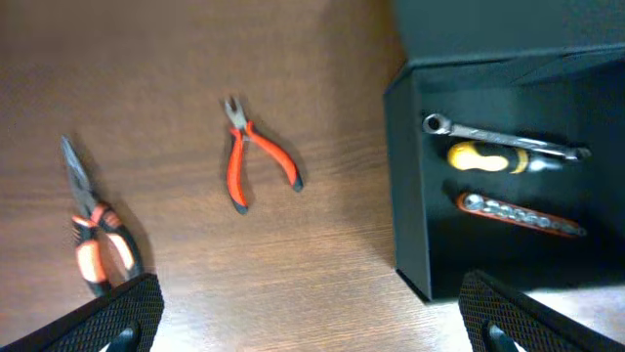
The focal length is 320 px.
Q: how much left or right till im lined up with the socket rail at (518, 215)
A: Right 19.4 cm
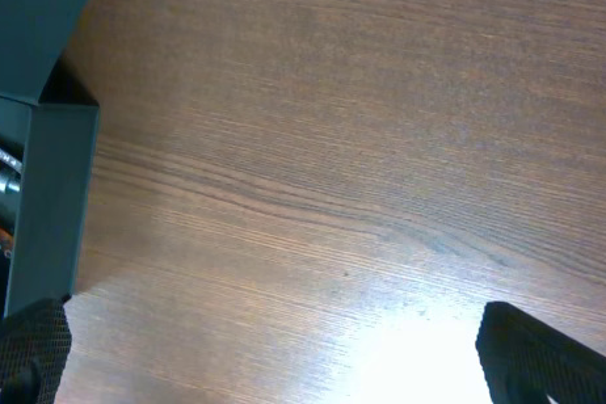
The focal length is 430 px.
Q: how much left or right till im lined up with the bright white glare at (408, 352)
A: Right 11.4 cm
